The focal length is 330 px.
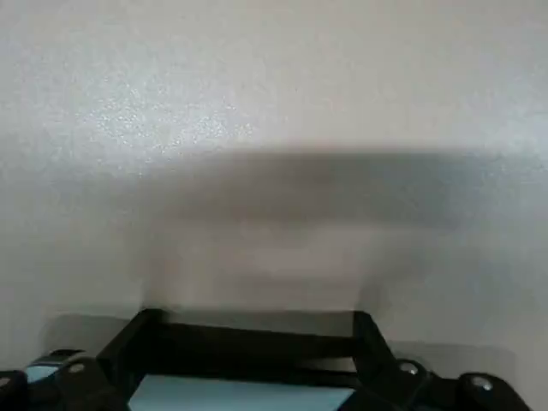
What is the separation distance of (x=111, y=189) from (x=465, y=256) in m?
0.151

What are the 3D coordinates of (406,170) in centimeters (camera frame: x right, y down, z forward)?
(5.3, -1.6, 13.5)

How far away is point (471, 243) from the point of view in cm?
14.0

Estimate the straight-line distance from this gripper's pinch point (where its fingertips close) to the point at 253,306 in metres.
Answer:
0.016

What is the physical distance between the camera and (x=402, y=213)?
138mm

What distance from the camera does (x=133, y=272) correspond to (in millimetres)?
140

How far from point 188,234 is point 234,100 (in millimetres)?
57

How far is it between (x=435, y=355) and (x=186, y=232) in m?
0.122

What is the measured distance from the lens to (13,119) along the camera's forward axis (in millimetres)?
130

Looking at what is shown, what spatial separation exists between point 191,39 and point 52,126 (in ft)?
0.213

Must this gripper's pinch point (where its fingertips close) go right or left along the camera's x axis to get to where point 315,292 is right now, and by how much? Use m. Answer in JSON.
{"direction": "right", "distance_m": 0.025}

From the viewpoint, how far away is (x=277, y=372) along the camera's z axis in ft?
0.448

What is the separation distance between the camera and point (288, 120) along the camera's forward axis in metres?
0.131

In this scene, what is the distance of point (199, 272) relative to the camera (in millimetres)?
141

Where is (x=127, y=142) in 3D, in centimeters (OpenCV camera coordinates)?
(-5.9, -2.7, 13.2)

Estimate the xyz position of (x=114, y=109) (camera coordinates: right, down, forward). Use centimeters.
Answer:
(-6.3, -4.0, 13.0)

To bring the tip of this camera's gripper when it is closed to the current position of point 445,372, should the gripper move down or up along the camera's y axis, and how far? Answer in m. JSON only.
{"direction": "down", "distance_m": 0.022}

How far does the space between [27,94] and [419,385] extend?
0.553 feet

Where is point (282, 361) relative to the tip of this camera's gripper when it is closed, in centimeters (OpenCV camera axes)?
(1.1, 1.2, -1.9)

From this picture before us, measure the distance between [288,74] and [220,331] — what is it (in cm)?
11.0

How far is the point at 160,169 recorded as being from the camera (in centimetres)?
13.4

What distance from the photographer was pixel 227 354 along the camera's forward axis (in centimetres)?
13.6
